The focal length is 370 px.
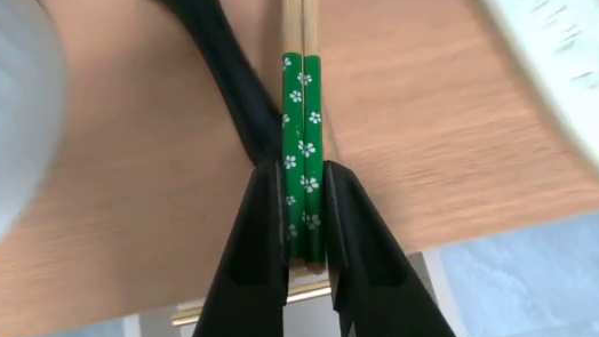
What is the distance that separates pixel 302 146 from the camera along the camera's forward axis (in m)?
0.14

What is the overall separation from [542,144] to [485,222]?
0.04m

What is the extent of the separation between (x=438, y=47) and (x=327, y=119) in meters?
0.06

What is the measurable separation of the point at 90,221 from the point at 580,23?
0.24 metres

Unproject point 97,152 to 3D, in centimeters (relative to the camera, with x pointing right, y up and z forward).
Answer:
(-9.3, 0.7, 16.7)

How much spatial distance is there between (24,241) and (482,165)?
0.20 m

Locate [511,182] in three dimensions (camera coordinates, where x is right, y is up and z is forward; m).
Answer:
(0.090, -0.006, 0.165)

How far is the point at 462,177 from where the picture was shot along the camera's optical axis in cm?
16.6

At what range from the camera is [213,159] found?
6.60 inches

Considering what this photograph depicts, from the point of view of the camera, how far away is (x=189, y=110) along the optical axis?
175 millimetres

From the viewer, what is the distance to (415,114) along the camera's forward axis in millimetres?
175

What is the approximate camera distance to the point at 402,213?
0.16 m

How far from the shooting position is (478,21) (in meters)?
0.18

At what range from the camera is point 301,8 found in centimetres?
15.5

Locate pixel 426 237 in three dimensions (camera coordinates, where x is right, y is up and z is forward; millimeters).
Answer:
(53, -29, 160)

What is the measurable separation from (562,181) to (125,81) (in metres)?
0.20

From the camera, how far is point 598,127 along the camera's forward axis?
0.571 feet

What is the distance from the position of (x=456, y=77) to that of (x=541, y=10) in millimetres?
55
